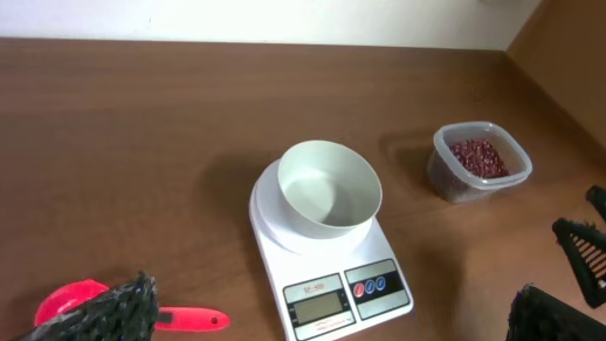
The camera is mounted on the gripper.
fingertips to the scale seen at x=341, y=290 under 20 inches?
a) No b) Yes
b
